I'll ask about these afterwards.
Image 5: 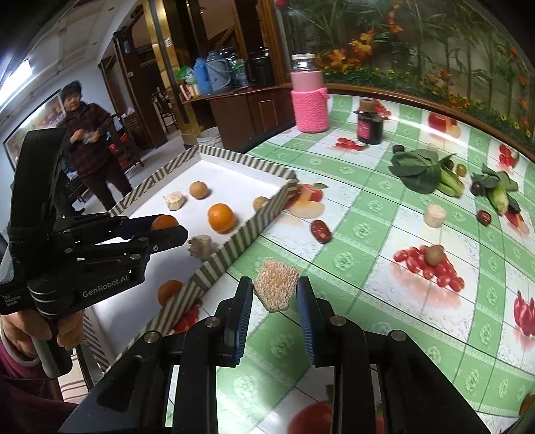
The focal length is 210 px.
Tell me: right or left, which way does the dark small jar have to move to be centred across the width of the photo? left
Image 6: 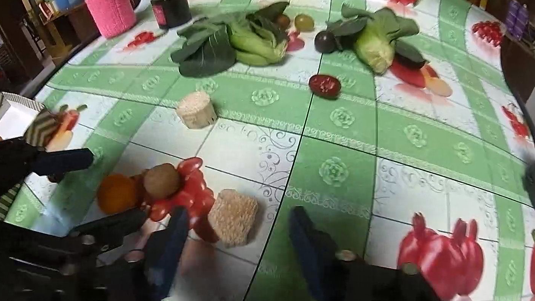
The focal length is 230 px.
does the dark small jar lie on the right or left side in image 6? left
